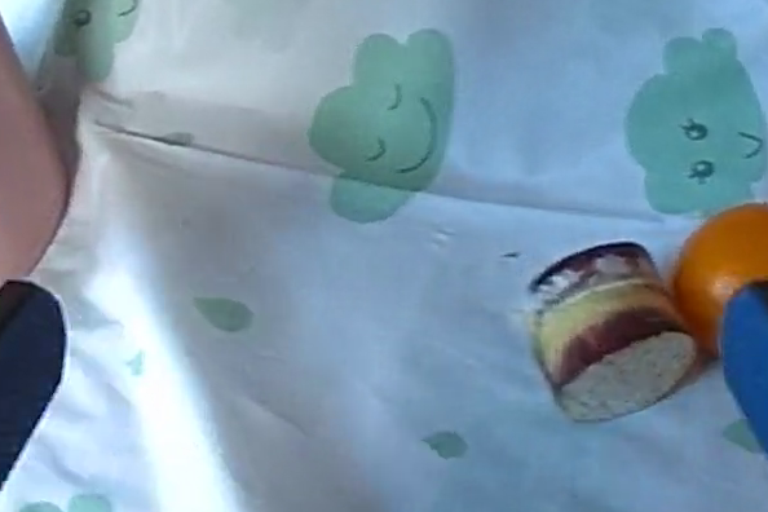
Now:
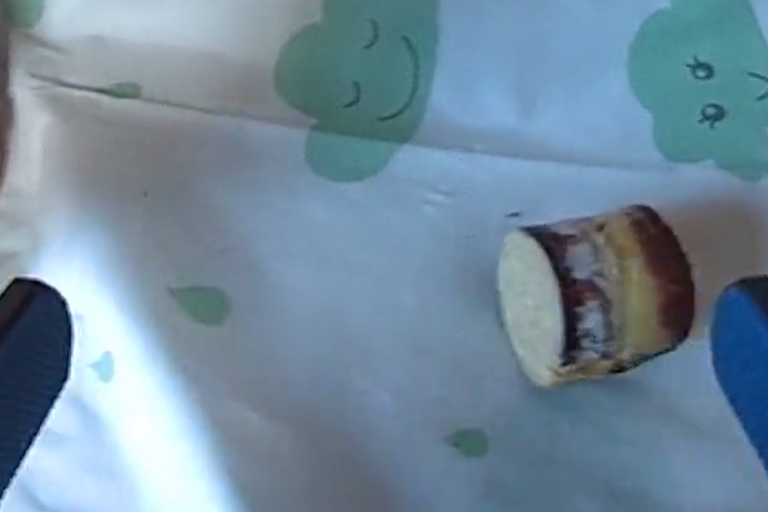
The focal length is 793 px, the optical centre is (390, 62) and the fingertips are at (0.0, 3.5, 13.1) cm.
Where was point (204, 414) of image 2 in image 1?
[215, 405]
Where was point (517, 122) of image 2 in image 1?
[522, 175]
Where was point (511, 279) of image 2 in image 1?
[501, 309]
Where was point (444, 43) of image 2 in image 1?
[459, 105]
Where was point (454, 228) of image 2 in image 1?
[455, 263]
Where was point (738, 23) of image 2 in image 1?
[732, 87]
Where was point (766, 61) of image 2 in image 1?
[756, 121]
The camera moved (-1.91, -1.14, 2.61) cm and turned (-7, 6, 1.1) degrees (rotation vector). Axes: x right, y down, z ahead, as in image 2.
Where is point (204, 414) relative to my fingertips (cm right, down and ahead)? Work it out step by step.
In image 1: (215, 405)
Lens distortion: large, but it mostly cancels out here
Corrected for the turn = (215, 405) rotated by (7, -6, -1.1) degrees = (141, 307)
Shift in y = 307 - 414 = -107 px
Pixels from centre = 307 - 62 = 245 px
Depth = (focal length × move down - pixels from centre × move ahead) / shift = (793 × (-1.14) - 245 × 2.61) / (-107) = (-904.02 - 639.45) / (-107) = -1543.47 / (-107) = 14.4 cm
Right of the camera ≈ -3.7 cm
Down from the camera ≈ 7.0 cm
From the fingertips = (right, down, depth) - fingertips = (-3.7, 7.0, 14.4) - (0.0, 3.5, 13.1) = (-3.7, 3.5, 1.3) cm
Is that point where the fingertips would close? no
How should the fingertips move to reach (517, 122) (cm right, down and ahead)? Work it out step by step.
In image 1: (522, 175)
Lens distortion: small
Corrected for the turn = (522, 175) rotated by (7, -6, -1.1) degrees = (438, 75)
Shift in x = 438 - 517 = -79 px
Pixels from centre = 438 - 390 = 48 px
Depth = (focal length × move right - pixels from centre × move ahead) / shift = (793 × (-1.91) - 48 × 2.61) / (-79) = (-1514.63 - 125.28) / (-79) = -1639.91 / (-79) = 20.8 cm
Right of the camera = (x - centre x) × depth / focal length = (517 - 390) × 20.8 / 793 = 3.3 cm
Down from the camera = (y - centre y) × depth / focal length = (122 - 62) × 20.8 / 793 = 1.6 cm
From the fingertips = (right, down, depth) - fingertips = (3.3, 1.6, 20.8) - (0.0, 3.5, 13.1) = (3.3, -1.9, 7.7) cm
Is that point where the fingertips would close? no
